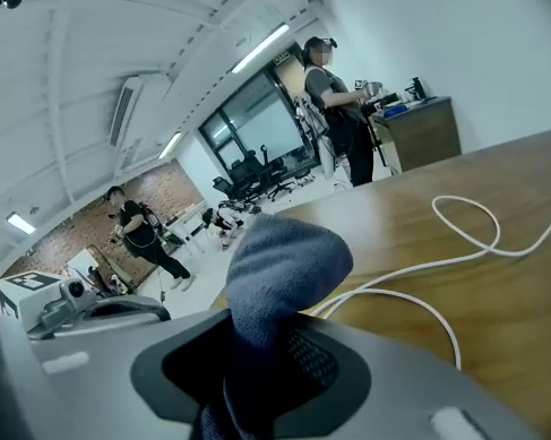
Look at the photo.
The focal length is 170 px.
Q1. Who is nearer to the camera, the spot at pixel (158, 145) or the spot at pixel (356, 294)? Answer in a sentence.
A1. The closer one is the spot at pixel (356, 294).

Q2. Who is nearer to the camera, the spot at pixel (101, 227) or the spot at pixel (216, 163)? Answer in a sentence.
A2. The closer one is the spot at pixel (101, 227).

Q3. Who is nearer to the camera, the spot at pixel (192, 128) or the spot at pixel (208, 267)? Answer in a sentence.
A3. The closer one is the spot at pixel (208, 267).

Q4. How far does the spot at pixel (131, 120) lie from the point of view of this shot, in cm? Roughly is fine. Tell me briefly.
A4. Somewhere near 199 cm.

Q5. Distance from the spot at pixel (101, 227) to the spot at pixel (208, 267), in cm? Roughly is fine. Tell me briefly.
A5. Looks like 329 cm.

